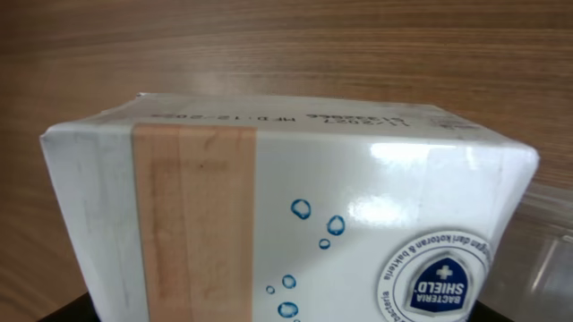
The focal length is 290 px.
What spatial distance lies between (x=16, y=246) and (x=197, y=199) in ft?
1.576

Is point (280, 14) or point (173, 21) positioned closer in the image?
point (280, 14)

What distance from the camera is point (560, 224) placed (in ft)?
0.651

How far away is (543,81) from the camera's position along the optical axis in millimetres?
213

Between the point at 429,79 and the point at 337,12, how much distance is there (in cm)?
10.6

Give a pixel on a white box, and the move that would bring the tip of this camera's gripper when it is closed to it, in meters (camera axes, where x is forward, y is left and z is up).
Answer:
(295, 215), offset (-0.042, -0.002, 0.025)

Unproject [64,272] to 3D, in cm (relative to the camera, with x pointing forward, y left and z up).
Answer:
(34.7, 26.4, -13.6)

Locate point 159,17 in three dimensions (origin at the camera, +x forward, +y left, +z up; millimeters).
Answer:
(349, 150, 173)

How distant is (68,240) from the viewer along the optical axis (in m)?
0.351

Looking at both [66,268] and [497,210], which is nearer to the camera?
[497,210]

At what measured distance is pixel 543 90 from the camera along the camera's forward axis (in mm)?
212

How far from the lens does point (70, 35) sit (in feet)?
1.316

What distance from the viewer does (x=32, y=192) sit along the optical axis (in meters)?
0.383

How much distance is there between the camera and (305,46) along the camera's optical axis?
27.9cm

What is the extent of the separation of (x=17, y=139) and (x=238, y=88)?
13.87 inches

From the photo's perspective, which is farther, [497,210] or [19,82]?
[19,82]

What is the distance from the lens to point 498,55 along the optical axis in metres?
0.224

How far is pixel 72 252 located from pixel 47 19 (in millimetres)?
342
